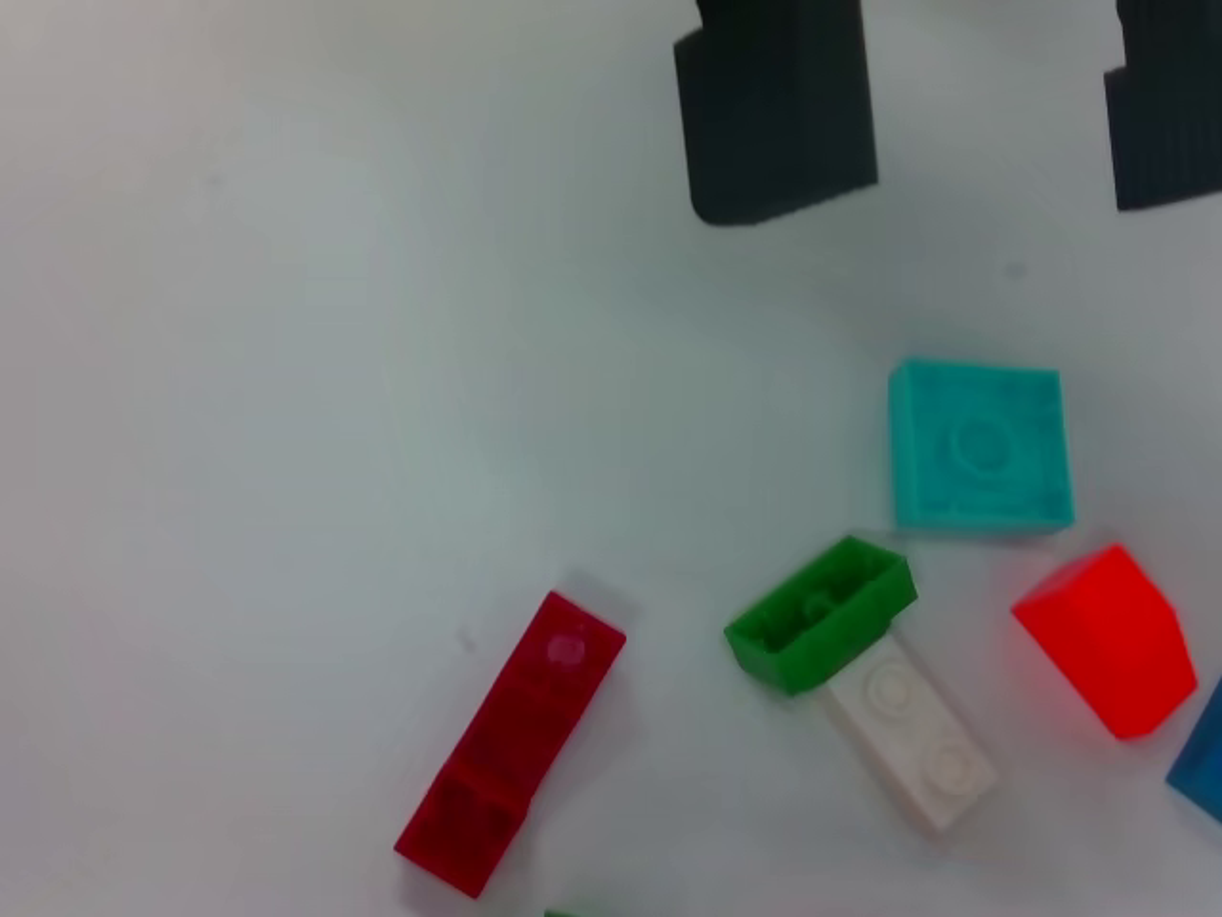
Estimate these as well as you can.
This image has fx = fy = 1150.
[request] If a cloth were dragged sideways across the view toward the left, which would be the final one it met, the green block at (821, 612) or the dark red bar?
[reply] The dark red bar
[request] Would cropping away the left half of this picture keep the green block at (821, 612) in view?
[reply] Yes
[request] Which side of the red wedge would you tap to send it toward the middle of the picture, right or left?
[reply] Right
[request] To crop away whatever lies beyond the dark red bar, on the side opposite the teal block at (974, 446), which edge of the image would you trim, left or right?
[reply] Left
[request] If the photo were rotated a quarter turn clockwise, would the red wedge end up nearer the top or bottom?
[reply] Bottom
